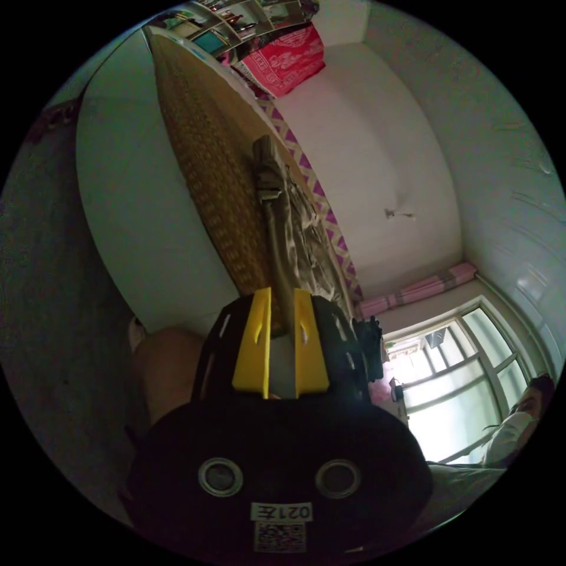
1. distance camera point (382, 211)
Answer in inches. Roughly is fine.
Roughly 93 in.
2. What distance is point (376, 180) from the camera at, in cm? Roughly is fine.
Somewhere near 210 cm.
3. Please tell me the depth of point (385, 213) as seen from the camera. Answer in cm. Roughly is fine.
It's roughly 238 cm from the lens.
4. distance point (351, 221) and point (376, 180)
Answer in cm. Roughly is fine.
My estimate is 83 cm.
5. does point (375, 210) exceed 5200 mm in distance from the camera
nope
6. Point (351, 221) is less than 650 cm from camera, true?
yep
